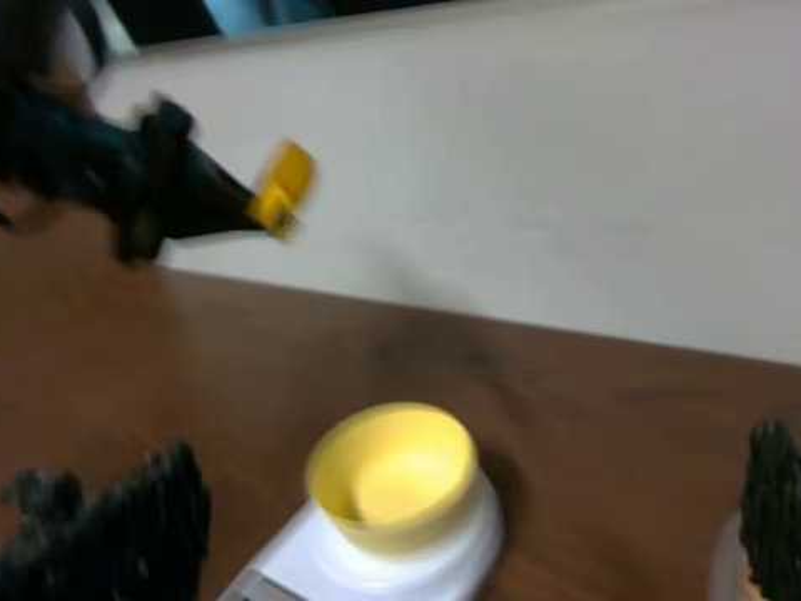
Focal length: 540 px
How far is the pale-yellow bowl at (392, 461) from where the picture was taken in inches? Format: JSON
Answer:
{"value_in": 17.5}
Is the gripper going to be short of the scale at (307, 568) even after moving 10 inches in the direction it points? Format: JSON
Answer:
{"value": false}
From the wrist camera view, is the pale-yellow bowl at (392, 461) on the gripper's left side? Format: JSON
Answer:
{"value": true}
